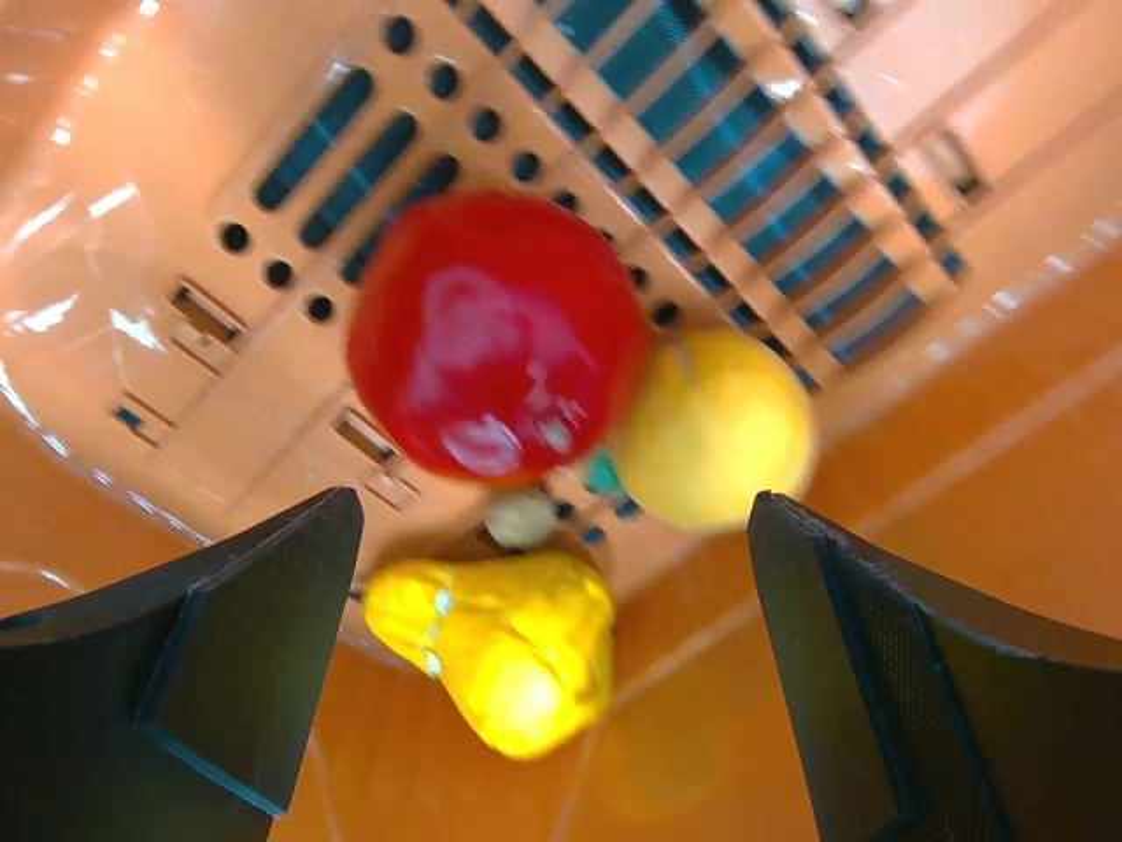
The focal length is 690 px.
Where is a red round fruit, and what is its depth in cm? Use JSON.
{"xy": [500, 337], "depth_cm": 14.6}
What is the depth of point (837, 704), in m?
0.10
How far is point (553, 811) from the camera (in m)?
0.23
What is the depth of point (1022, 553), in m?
0.18
